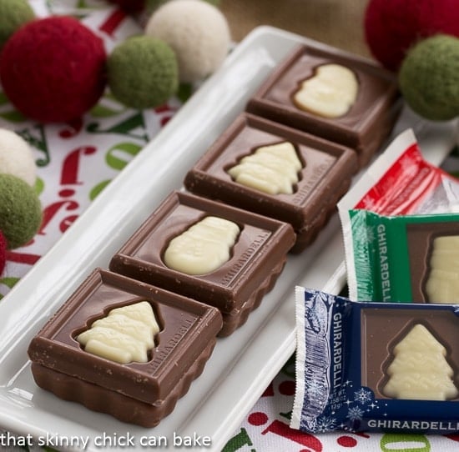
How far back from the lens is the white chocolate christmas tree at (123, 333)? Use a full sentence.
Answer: The z-distance from the camera to the white chocolate christmas tree at (123, 333) is 47.9 cm.
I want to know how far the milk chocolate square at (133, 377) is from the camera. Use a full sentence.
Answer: As far as I can tell, the milk chocolate square at (133, 377) is 46.7 cm from the camera.
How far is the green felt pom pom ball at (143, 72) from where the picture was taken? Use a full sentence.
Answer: From where the picture was taken, the green felt pom pom ball at (143, 72) is about 57.9 cm away.
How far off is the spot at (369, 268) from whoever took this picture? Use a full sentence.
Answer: In this image, the depth of the spot at (369, 268) is roughly 52.7 cm.
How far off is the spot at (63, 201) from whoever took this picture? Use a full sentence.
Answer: The distance between the camera and the spot at (63, 201) comes out to 57.0 cm.
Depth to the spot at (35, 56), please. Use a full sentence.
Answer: The depth of the spot at (35, 56) is 57.0 cm.
